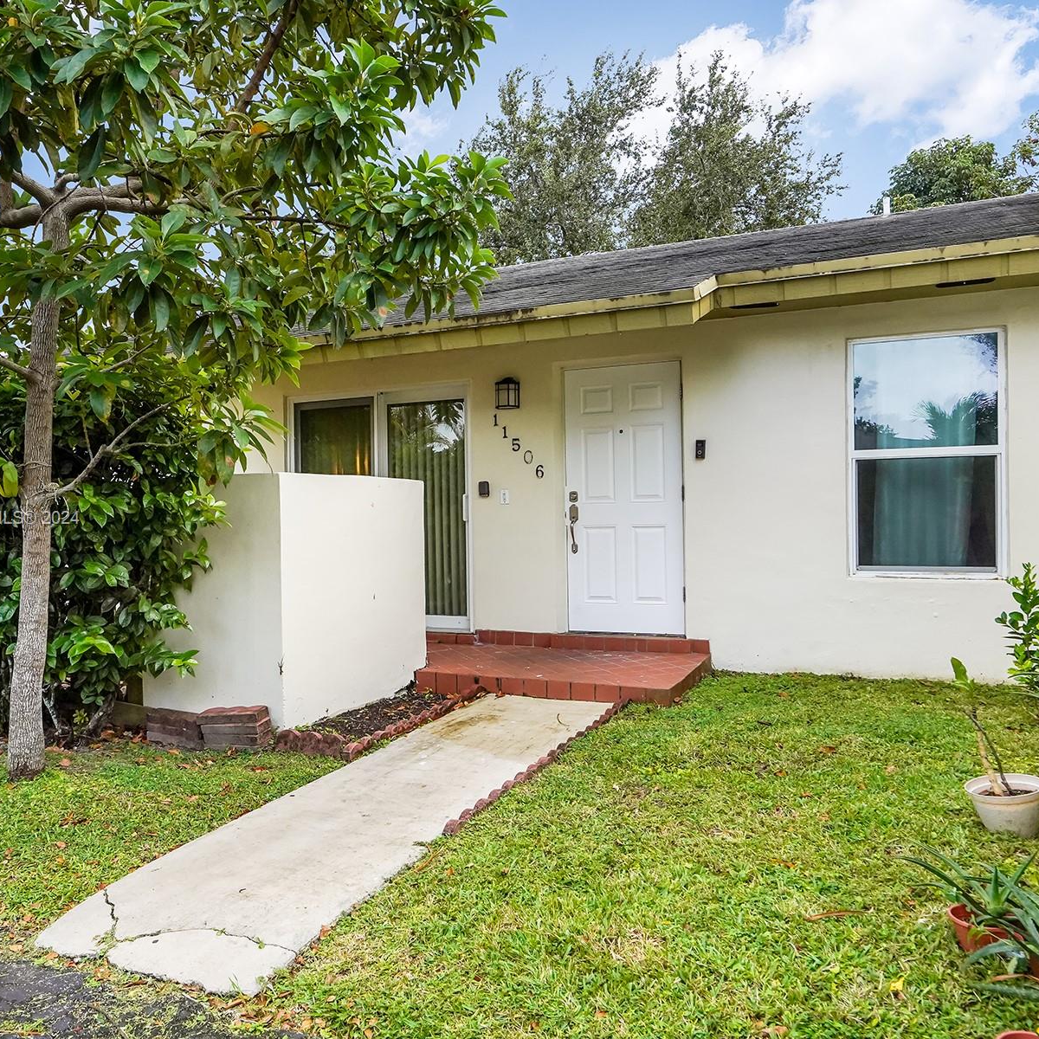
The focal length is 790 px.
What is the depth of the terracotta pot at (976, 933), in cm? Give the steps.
Edge pixels: (953, 904), (976, 952)
True span ≈ 14.2 cm
Apparent span = sqrt((976 - 953)^2 + (952 - 904)^2) = 53 px
Depth = focal length * true span / apparent span = 790 * 14.2 / 53 = 211.7 cm
